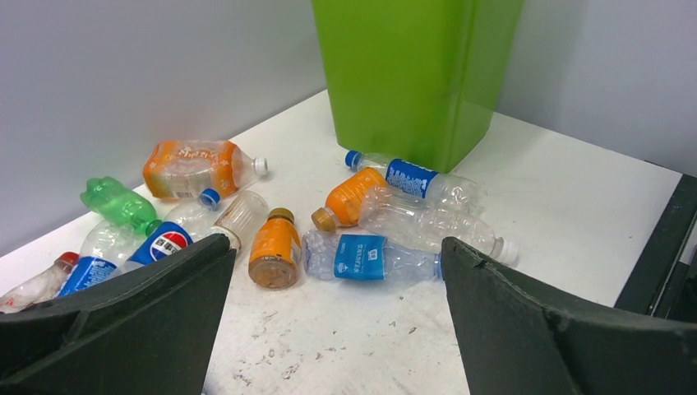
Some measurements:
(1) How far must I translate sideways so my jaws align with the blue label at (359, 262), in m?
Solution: Approximately 0.020 m right.
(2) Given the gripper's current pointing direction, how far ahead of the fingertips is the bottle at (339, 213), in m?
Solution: Approx. 0.231 m.
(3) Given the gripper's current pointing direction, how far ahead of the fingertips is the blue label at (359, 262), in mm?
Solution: It's 145 mm.
